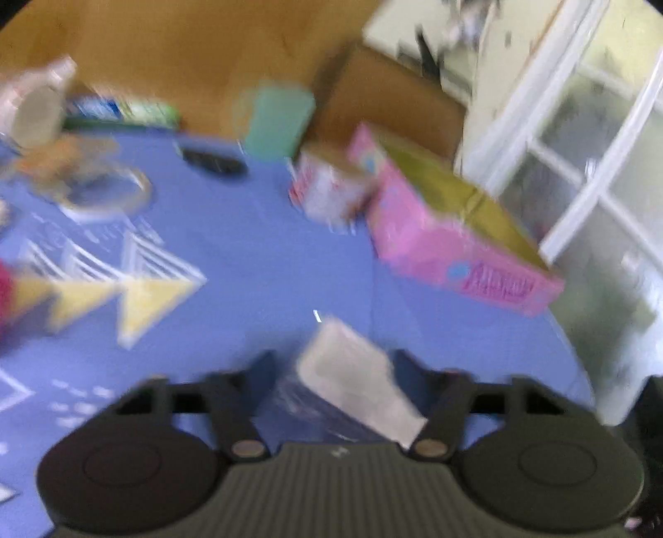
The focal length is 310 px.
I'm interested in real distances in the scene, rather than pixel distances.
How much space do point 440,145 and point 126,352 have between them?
2.027ft

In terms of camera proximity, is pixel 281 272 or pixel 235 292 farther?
pixel 281 272

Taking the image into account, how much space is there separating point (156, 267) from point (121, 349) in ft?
0.213

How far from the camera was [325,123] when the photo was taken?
1.468 ft

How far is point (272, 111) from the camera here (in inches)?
13.53

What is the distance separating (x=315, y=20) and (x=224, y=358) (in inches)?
18.42

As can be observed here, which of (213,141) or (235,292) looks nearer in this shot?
(235,292)

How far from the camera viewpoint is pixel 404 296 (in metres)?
0.270

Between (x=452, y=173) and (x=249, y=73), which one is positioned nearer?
(x=249, y=73)

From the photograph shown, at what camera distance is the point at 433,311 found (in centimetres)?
27.5

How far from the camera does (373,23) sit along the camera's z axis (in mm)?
362

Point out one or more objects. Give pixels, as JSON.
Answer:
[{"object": "case", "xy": [356, 377]}]

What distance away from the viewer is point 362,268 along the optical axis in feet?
0.894

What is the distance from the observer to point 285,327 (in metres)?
0.188

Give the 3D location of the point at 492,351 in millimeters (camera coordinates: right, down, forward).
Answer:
(151, 67, 274)

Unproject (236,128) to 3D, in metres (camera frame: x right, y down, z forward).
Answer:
(-0.141, -0.212, 0.367)

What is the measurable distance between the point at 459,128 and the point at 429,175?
0.451 feet

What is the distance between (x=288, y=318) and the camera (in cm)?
19.4
